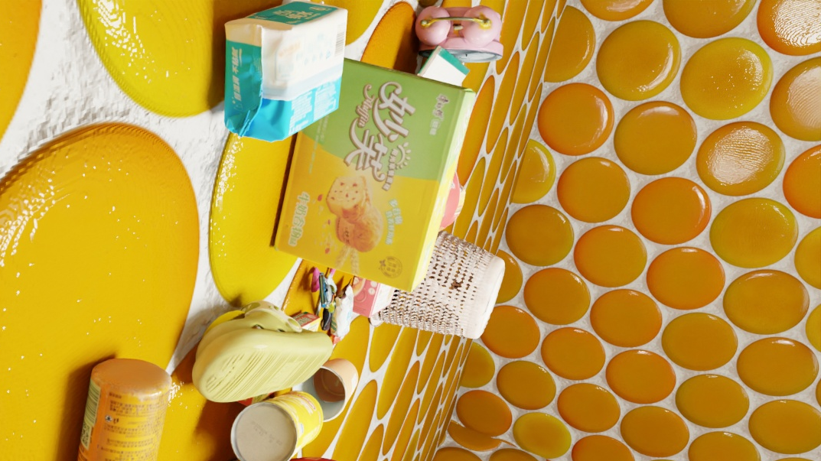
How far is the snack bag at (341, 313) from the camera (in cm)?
102.9
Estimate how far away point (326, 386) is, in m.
0.973
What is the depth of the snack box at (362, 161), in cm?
72.1
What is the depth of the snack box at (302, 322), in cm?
83.7
